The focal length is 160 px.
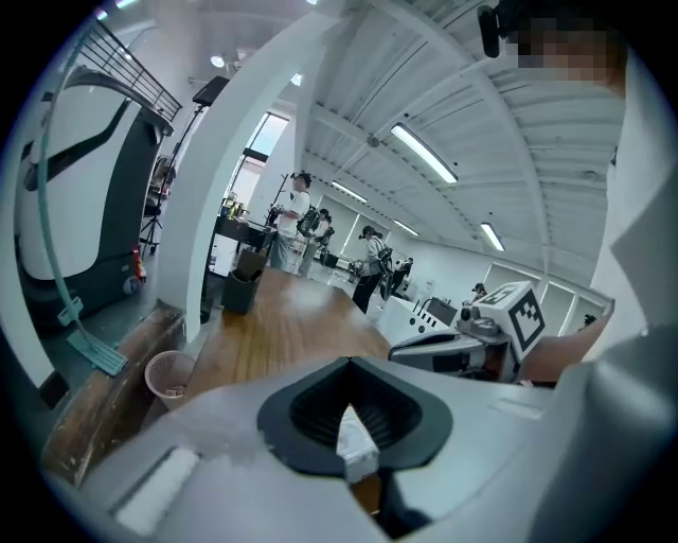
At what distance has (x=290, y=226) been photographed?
1.963m

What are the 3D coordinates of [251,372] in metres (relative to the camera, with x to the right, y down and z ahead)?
(-0.173, 0.188, 0.252)

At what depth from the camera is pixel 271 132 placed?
13.907 feet

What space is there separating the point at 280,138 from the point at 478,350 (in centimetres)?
657.2

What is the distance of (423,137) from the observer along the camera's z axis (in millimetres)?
1629

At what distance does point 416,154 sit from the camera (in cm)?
202.4

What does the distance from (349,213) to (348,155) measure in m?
1.783

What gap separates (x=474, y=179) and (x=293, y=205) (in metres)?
2.705

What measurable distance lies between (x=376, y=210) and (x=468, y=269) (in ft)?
9.698

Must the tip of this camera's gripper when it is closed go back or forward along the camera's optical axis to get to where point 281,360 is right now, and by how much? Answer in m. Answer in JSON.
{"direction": "forward", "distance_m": 0.210}

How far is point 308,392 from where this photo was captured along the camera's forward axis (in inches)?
2.58

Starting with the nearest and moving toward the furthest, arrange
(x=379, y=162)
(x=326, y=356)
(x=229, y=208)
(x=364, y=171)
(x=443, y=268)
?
(x=326, y=356), (x=229, y=208), (x=379, y=162), (x=364, y=171), (x=443, y=268)

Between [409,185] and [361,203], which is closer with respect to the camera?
[409,185]

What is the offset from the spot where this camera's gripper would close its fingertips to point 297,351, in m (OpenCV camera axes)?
(-0.121, 0.139, 0.257)

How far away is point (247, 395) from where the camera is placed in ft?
0.198

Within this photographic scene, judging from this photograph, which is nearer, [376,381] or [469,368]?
[376,381]

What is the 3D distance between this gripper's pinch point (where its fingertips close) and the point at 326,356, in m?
0.332

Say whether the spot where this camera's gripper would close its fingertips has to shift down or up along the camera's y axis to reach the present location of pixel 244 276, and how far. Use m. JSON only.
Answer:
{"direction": "up", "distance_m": 0.047}

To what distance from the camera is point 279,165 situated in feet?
14.711

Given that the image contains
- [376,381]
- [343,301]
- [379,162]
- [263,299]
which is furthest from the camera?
[379,162]

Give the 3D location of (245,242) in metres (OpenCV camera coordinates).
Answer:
(-0.810, -0.265, 1.199)

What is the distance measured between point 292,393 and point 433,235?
495.6cm

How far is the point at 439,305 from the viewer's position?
400.9cm

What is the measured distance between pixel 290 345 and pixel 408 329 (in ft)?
7.006

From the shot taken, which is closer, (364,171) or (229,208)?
(229,208)

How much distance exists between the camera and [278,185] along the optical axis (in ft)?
15.360

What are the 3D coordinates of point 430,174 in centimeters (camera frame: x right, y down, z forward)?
(154.6, -175.8, 234.8)
